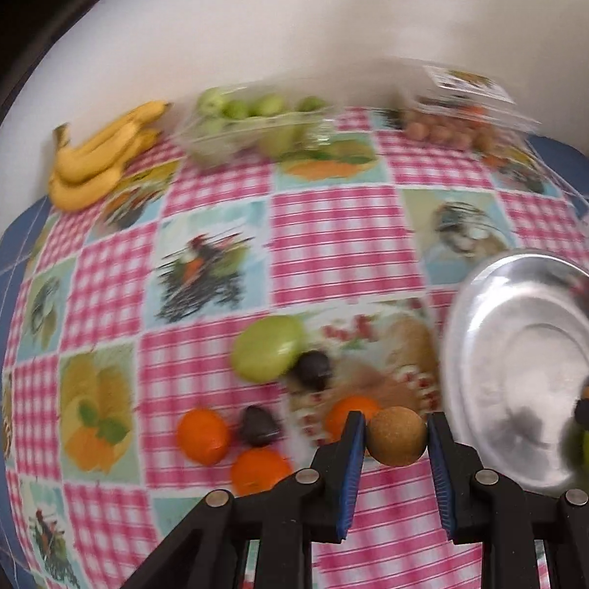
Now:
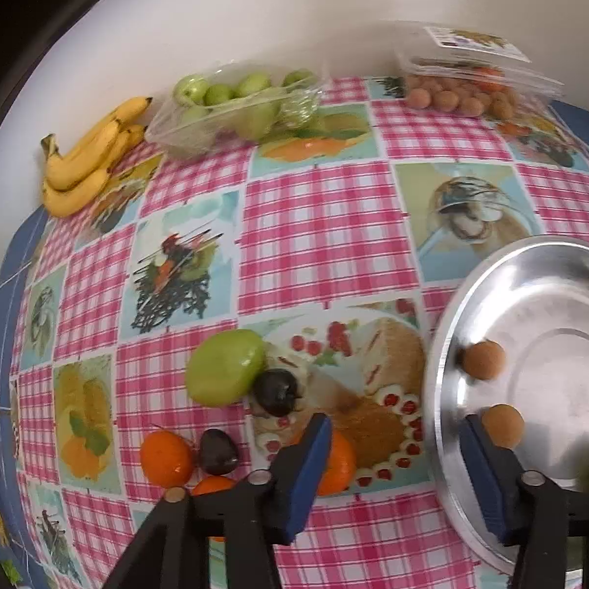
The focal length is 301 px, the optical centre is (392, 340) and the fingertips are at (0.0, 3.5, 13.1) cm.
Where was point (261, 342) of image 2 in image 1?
[300, 329]
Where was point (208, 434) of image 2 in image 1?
[249, 410]
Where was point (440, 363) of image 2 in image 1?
[446, 349]
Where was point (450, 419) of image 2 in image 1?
[457, 393]
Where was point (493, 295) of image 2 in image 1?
[484, 297]
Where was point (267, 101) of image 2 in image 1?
[289, 124]
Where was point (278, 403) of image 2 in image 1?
[318, 378]
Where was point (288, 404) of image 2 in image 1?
[324, 381]
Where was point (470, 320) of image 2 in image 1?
[467, 315]
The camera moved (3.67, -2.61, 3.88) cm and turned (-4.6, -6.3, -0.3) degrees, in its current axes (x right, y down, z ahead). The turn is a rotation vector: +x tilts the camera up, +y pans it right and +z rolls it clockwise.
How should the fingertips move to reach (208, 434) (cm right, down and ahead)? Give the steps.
Same point in image 1: (249, 410)
Lens distortion: too large to triangulate
Depth ≈ 14.7 cm
Right of the camera ≈ -10.9 cm
Down from the camera ≈ 5.5 cm
From the fingertips = (right, down, depth) − fingertips = (-10.9, 5.5, 14.7) − (0.0, 3.5, 13.1) = (-10.9, 2.0, 1.6) cm
Between the fingers? no
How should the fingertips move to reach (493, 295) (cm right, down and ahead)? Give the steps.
Same point in image 1: (484, 297)
Lens distortion: small
With the camera's turn undone = (484, 297) rotated by (4.6, 6.3, 0.3) degrees = (524, 270)
Disparity in x = 524 − 493 = 31 px
Pixels from centre = 524 − 392 = 132 px
Depth = (focal length × move right − pixels from centre × move ahead) ÷ disparity = (301 × 3.67 − 132 × 3.88) ÷ 31 = (1104.67 − 512.16) ÷ 31 = 592.51 ÷ 31 = 19.1 cm
Right of the camera ≈ 6.7 cm
Down from the camera ≈ -3.0 cm
From the fingertips = (right, down, depth) − fingertips = (6.7, -3.0, 19.1) − (0.0, 3.5, 13.1) = (6.7, -6.5, 6.0) cm
Between the fingers? no
